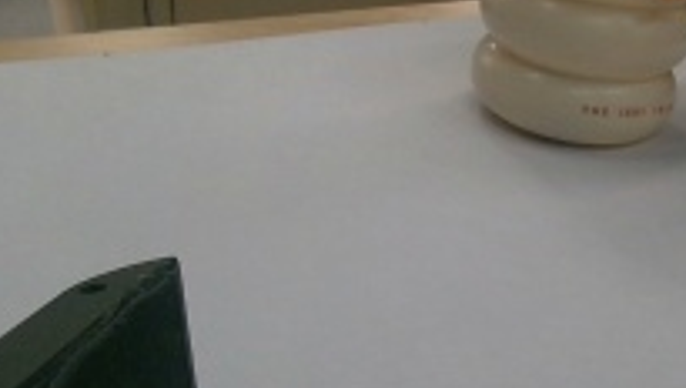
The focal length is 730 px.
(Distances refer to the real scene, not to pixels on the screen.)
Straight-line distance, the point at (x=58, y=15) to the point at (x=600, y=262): 73.1 in.
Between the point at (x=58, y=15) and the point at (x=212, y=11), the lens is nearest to the point at (x=212, y=11).
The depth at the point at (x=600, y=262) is 9.9 in.
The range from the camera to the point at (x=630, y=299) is 9.2 in.
